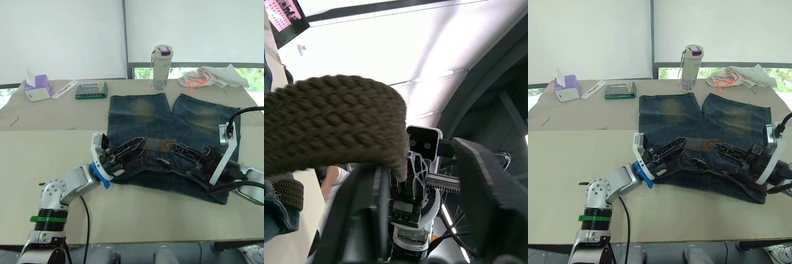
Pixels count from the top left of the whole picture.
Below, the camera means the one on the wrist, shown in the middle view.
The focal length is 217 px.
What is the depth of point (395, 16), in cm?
141.0
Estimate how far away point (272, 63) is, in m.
0.498
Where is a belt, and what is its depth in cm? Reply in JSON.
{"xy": [312, 126], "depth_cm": 7.4}
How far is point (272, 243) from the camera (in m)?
0.261
